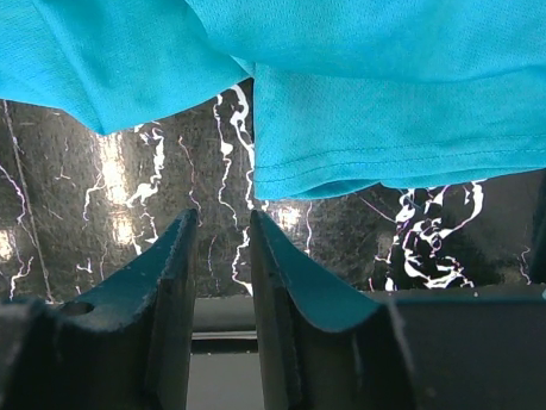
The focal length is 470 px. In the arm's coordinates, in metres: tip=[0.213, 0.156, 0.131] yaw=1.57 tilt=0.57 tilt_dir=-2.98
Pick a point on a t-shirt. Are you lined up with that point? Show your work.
T-shirt: pixel (318, 13)
Spot straight below the gripper: (246, 130)
Error right in the picture: about 0.033 m
Error up in the picture: about 0.064 m
Picture right, in the arm's axes = (cos(yaw), sin(yaw)) = (cos(1.57), sin(1.57)) = (0.001, 1.000)
Picture up, in the arm's axes = (-sin(yaw), cos(yaw)) = (-1.000, 0.001)
Move = error right * picture right + error up * picture up = 0.033 * (0.001, 1.000) + 0.064 * (-1.000, 0.001) = (-0.064, 0.033) m
Goal = tip + move = (0.213, 0.156) + (-0.064, 0.033) = (0.149, 0.189) m
Distance to move = sqrt((-0.064)^2 + 0.033^2) = 0.072 m
Lined up (within 0.02 m)? 0.072 >= 0.02, so no
